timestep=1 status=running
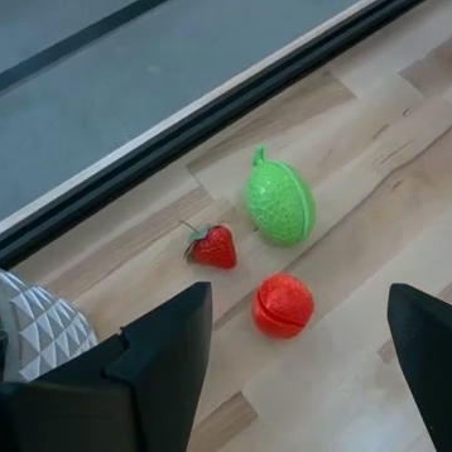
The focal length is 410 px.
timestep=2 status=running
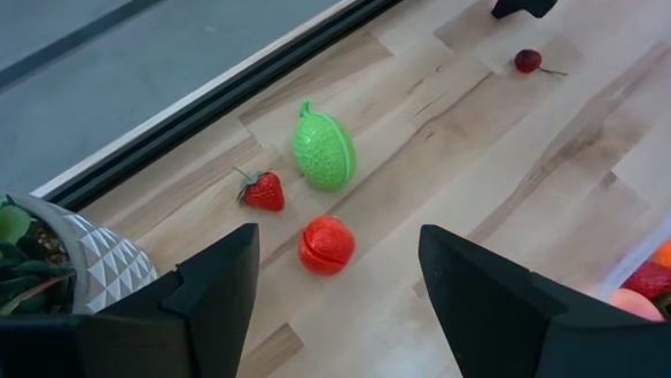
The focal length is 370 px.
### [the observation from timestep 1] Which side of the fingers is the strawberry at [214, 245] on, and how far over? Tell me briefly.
Close to 1.9 inches to the left.

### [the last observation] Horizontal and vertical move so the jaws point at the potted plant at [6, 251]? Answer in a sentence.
Jog 5.6 inches to the left and 1.2 inches down.

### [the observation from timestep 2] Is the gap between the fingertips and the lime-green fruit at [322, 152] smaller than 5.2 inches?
No

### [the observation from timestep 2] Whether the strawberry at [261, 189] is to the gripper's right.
No

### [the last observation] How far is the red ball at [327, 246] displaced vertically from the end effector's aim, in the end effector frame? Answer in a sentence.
Move 3.5 inches down.

